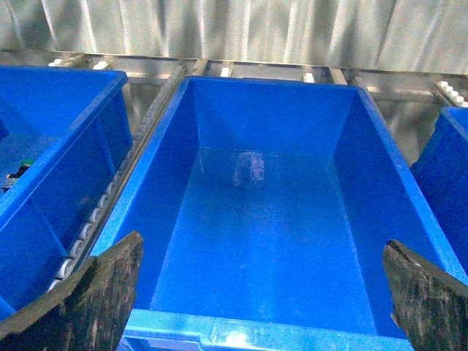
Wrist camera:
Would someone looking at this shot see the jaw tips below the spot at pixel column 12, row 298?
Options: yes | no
no
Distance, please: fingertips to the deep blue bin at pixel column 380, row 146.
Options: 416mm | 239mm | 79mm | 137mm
416mm
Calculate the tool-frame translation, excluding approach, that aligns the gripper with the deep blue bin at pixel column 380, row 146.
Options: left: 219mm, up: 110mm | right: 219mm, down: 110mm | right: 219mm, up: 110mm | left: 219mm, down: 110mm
right: 219mm, down: 110mm
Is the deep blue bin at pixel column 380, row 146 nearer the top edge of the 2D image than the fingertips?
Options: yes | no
yes
